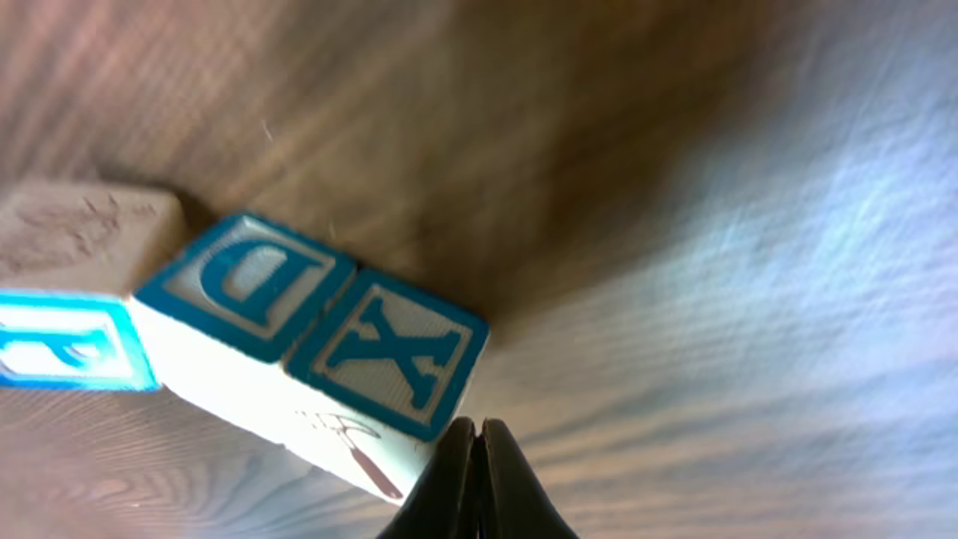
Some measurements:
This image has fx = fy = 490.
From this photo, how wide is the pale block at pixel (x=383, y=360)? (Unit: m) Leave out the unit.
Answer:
0.029
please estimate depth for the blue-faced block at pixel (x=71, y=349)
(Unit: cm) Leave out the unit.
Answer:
9.4
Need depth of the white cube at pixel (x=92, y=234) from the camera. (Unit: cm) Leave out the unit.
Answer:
9.6
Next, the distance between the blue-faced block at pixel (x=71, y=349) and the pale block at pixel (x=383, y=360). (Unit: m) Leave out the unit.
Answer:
0.063
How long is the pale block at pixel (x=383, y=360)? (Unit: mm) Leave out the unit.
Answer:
41
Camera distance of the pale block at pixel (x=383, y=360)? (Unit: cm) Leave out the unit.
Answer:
8.8
